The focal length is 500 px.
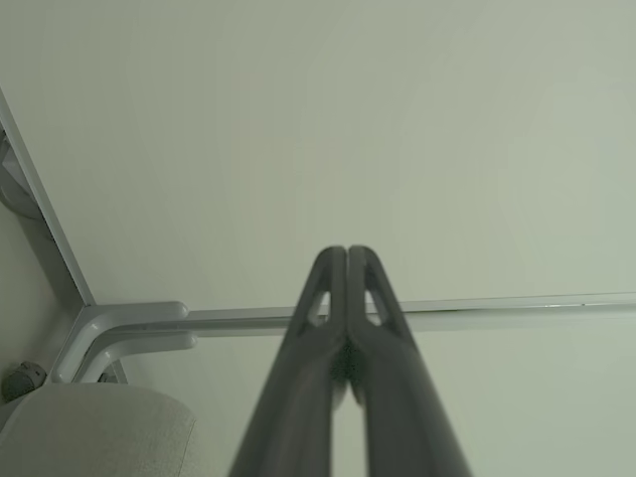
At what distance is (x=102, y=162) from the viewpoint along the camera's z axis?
753mm

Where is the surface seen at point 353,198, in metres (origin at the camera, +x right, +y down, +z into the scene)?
(0.058, -0.063, 0.769)

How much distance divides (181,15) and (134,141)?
19.8 cm

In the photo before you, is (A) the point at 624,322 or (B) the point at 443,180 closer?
(B) the point at 443,180

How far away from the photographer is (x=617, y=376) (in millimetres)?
973

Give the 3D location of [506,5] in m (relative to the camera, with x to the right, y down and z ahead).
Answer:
(0.238, -0.295, 0.593)

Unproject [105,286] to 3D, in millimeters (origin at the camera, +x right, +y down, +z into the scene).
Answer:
(-371, 84, 900)

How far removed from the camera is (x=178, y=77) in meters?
0.671

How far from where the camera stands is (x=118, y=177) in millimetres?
767

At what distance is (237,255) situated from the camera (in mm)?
846

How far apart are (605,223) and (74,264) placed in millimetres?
895

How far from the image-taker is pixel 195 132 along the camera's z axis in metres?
0.716

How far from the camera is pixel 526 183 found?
738mm

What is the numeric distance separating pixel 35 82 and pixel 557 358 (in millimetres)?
1007

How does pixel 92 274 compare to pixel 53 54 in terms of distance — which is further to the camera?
pixel 92 274

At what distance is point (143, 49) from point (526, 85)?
1.688 feet

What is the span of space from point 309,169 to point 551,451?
36.28 inches

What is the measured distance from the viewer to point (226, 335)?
96.4 centimetres

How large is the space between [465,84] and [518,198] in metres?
0.214

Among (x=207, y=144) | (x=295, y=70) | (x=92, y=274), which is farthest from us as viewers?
(x=92, y=274)

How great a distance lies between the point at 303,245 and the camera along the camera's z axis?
82.6 centimetres

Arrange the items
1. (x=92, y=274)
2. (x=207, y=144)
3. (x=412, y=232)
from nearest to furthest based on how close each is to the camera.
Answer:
1. (x=207, y=144)
2. (x=412, y=232)
3. (x=92, y=274)

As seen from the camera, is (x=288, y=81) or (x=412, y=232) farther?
(x=412, y=232)
